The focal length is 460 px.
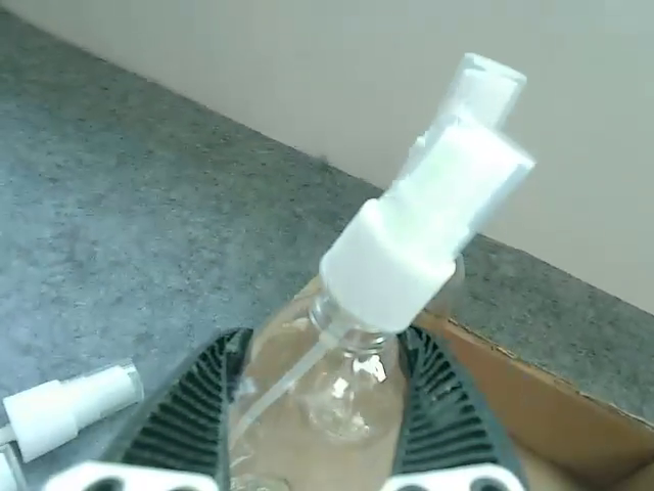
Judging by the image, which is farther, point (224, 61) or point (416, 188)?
point (224, 61)

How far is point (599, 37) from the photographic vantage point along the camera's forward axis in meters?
0.250

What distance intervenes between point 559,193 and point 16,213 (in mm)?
320

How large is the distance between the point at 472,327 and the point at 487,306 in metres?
0.024

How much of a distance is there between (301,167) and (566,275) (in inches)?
8.00

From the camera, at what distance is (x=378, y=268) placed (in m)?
0.085

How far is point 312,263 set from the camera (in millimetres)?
269

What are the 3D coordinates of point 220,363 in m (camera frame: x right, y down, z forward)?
(-0.026, 0.025, 0.100)

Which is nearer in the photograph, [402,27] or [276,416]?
[276,416]

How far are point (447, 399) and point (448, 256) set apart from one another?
0.030 metres

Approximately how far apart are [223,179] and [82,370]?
0.534 ft

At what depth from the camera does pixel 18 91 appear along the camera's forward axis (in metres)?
0.348

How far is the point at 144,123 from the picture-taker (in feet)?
1.148

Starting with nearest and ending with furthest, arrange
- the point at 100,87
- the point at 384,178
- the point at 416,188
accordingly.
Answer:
the point at 416,188, the point at 384,178, the point at 100,87

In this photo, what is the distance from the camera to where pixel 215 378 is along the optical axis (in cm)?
9.5

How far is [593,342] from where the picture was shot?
10.53 inches

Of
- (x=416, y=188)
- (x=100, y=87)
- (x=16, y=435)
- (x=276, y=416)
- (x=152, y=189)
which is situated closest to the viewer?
(x=416, y=188)

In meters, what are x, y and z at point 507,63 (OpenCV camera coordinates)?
(0.101, -0.109, 0.278)

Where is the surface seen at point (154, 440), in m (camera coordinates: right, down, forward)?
(-0.031, 0.033, 0.078)

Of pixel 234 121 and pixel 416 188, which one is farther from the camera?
pixel 234 121

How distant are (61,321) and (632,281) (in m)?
0.327

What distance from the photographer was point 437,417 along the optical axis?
88mm

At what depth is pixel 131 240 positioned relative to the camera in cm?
25.1
